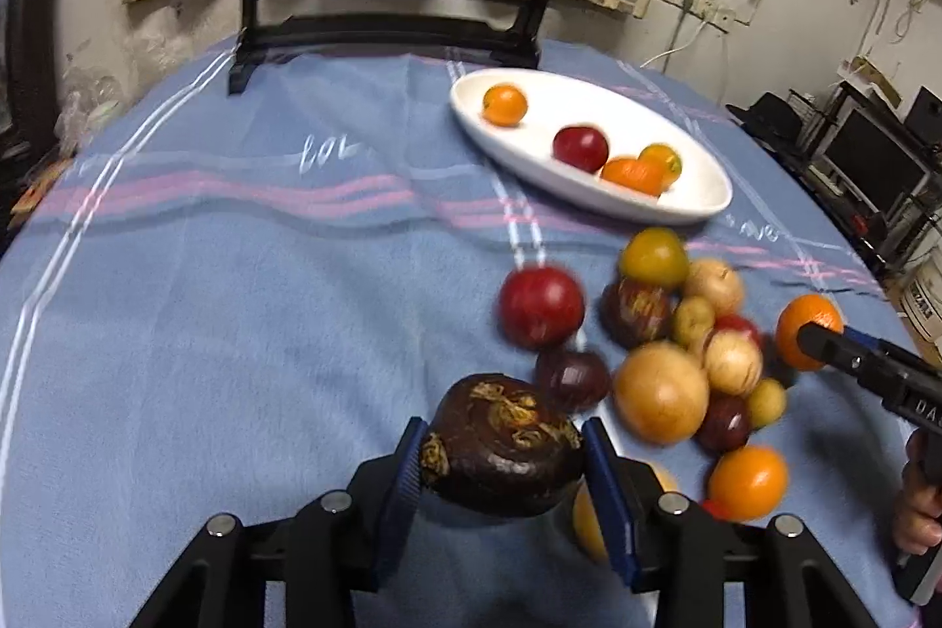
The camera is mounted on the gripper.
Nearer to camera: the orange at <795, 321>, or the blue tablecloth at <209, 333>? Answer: The blue tablecloth.
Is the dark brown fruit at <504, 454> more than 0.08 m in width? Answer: No.
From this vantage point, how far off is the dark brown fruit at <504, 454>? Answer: 101 mm.
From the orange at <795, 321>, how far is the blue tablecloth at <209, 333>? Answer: 300 mm.
